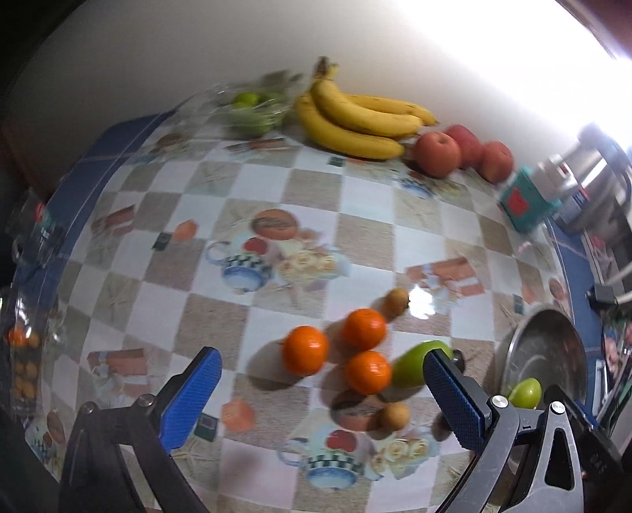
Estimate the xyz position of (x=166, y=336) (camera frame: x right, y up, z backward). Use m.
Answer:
(-0.149, -0.057, -0.196)

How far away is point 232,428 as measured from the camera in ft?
0.553

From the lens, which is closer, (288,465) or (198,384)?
(198,384)

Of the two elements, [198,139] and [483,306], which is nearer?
[483,306]

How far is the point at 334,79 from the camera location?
1.035 feet

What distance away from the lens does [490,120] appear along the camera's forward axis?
0.309 meters

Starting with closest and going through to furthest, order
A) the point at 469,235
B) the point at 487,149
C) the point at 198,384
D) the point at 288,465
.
the point at 198,384 → the point at 288,465 → the point at 469,235 → the point at 487,149

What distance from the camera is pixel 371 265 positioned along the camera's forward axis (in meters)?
0.246

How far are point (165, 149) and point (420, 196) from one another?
1.349 feet

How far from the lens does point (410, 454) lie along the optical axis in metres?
0.169

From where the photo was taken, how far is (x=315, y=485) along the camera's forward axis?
0.153 meters

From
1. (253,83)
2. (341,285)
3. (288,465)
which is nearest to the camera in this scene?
(288,465)

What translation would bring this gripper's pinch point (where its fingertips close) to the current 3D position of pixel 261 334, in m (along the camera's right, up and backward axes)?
(-0.052, -0.016, -0.078)

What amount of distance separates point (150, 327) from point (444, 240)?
1.133 ft

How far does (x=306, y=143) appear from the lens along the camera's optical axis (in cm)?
32.4

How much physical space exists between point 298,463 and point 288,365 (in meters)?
0.092

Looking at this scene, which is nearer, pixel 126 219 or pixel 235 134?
pixel 126 219

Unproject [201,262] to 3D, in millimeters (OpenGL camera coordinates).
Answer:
(-124, 16, -231)

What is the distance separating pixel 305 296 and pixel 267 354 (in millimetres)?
65

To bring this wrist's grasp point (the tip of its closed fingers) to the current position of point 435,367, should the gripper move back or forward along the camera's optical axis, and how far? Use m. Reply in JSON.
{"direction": "back", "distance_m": 0.035}

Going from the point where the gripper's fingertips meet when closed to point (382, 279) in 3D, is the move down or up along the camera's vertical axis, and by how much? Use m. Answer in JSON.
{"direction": "up", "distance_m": 0.033}

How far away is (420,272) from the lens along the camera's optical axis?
0.247 metres

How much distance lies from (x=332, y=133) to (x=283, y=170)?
90mm

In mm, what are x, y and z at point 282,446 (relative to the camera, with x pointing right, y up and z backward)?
(-32, -142, -167)

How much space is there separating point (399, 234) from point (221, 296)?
0.204 m

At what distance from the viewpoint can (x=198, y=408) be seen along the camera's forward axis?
7.9 cm

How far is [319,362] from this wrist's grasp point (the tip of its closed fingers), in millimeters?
52
